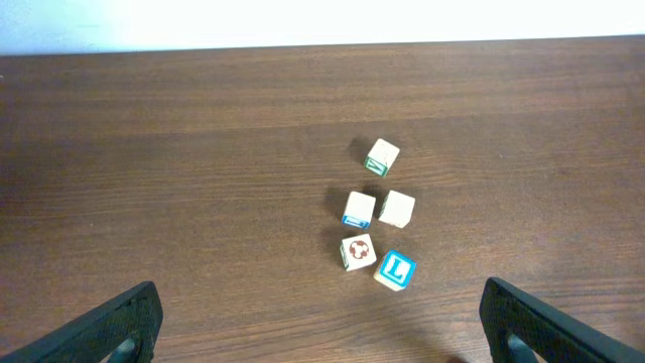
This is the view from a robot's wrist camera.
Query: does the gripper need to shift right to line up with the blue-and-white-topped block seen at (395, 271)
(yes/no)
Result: Yes
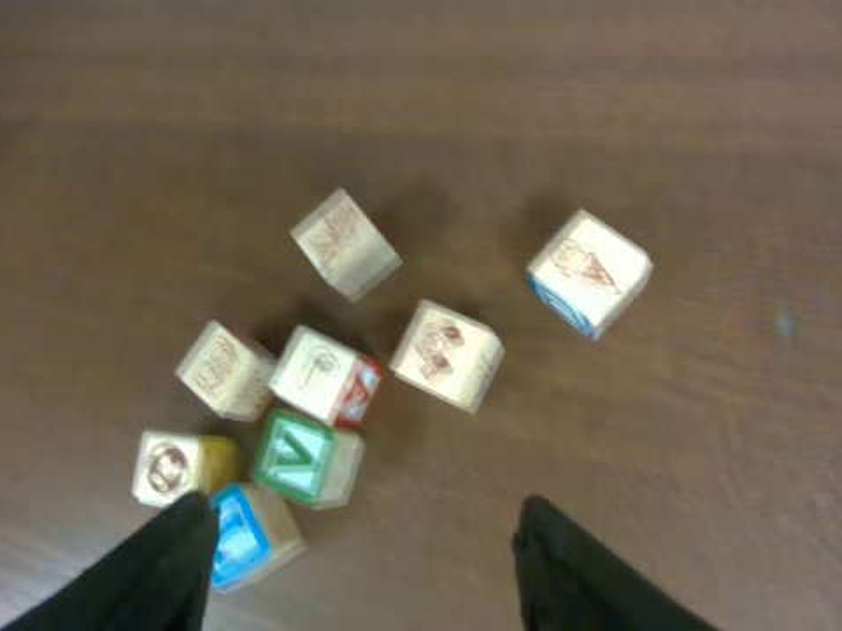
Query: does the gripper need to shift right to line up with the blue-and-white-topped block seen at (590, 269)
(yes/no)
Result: Yes
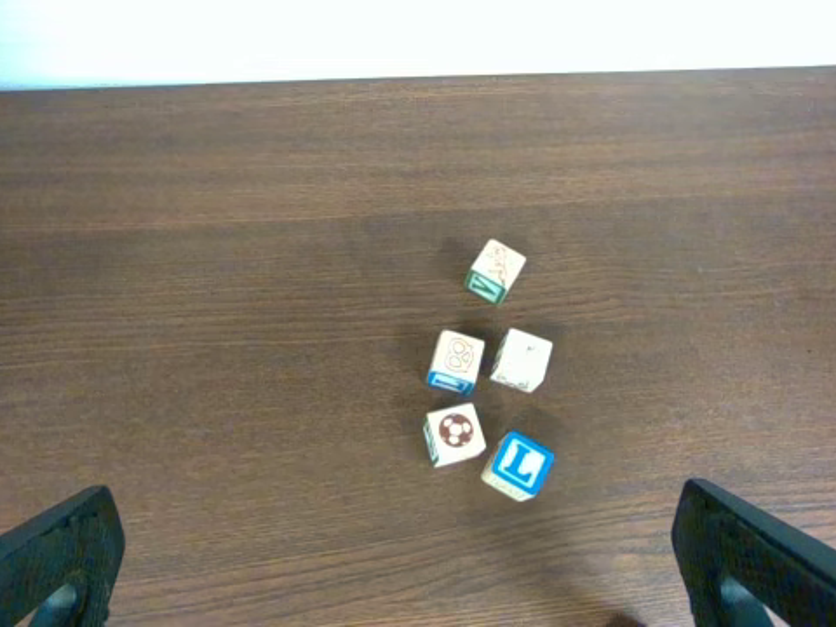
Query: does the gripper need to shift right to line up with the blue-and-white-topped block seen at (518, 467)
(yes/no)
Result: Yes
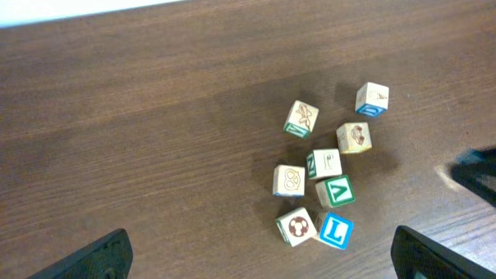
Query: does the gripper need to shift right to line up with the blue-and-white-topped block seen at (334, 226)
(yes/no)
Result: Yes
